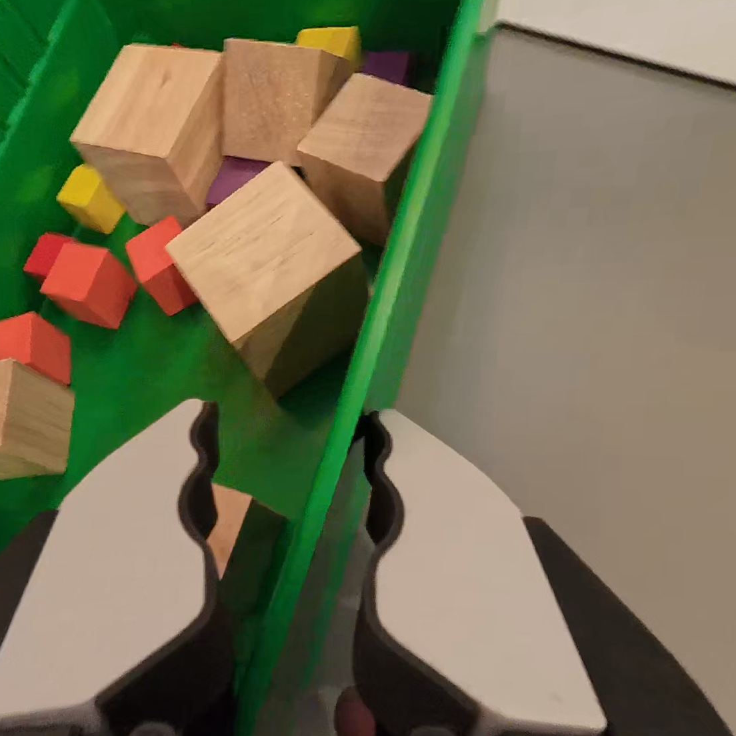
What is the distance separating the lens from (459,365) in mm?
216

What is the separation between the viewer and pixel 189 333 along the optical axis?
232 millimetres

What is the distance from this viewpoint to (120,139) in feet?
0.722

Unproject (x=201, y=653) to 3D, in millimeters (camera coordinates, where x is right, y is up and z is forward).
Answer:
(-23, -39, 65)

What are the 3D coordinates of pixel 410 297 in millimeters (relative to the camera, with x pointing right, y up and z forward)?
(10, 19, 166)

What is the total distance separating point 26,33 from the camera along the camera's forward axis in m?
0.241

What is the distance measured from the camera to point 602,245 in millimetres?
228

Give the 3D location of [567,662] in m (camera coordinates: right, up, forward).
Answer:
(0.025, -0.038, 0.068)

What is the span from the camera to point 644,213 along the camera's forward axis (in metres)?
0.231

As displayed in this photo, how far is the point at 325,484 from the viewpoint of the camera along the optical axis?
0.364 ft

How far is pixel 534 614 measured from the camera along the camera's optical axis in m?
0.074

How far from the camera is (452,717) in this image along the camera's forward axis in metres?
0.062
